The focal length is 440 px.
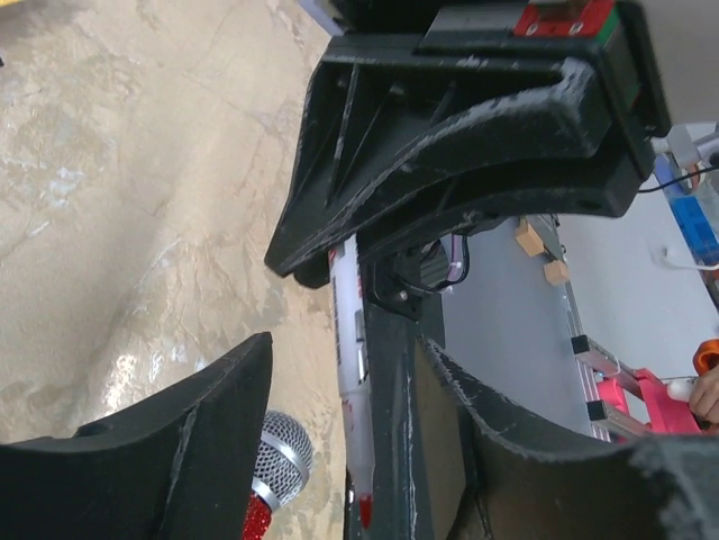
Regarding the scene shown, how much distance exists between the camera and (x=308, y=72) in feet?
1.541

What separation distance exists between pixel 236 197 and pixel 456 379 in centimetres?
27.1

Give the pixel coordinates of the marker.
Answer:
(351, 360)

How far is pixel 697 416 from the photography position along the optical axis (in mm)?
773

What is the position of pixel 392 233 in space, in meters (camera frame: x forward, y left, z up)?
(0.154, -0.009, 0.014)

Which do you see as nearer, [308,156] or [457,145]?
[457,145]

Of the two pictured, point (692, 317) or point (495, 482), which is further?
point (692, 317)

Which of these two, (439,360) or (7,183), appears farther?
(7,183)

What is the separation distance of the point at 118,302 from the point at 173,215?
71mm

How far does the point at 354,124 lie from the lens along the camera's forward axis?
0.462ft

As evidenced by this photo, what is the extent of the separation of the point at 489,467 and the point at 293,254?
10.8 cm

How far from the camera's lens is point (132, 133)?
28.4 cm

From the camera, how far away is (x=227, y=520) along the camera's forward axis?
99mm

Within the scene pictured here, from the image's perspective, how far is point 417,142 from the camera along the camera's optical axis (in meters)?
0.117

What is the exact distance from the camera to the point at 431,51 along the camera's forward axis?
115mm

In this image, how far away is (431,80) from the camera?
0.116 meters

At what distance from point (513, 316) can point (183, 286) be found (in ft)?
1.559

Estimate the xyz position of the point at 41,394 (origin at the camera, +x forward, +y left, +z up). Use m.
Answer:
(0.199, 0.150, -0.055)
